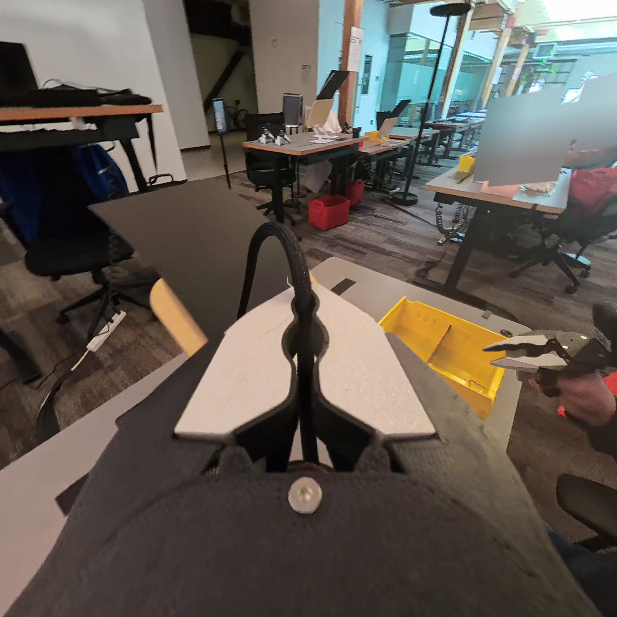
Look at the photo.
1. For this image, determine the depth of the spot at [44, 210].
Roughly 1577 millimetres.
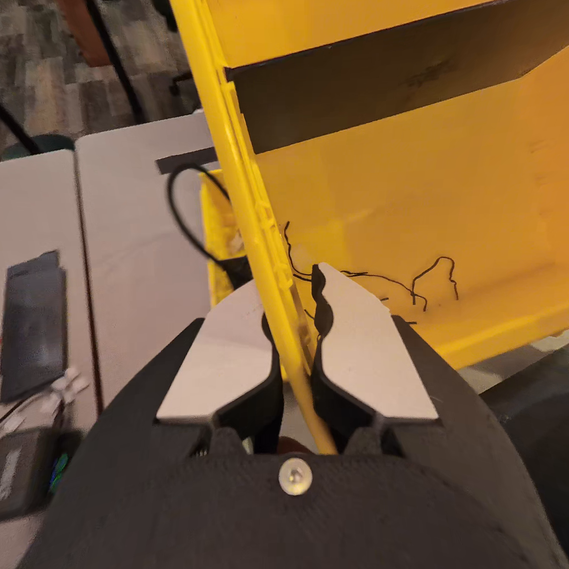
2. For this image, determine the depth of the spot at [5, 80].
Roughly 2047 millimetres.
